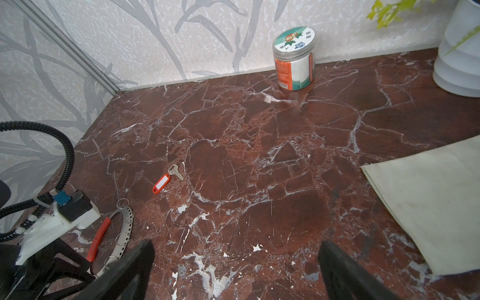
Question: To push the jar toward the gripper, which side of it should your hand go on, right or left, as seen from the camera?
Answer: right

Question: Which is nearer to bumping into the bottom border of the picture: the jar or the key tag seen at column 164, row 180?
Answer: the key tag

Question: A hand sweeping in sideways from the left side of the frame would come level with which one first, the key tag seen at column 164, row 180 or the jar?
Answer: the key tag

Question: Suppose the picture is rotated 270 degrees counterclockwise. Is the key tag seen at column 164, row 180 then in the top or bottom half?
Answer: top

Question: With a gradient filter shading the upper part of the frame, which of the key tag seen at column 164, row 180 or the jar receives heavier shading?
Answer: the jar

